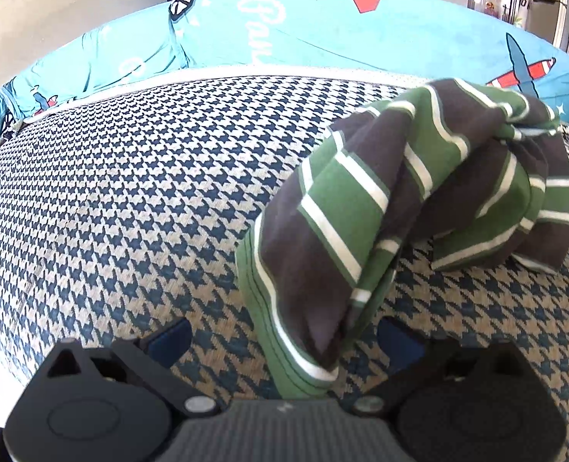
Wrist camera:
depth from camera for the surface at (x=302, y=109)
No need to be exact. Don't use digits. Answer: Three hundred sixty-one millimetres.
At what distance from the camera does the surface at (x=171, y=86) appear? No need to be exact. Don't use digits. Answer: Four hundred sixty-five millimetres.
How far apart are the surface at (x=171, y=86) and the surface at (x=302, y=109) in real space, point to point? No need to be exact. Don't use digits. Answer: Two hundred eighty-four millimetres.
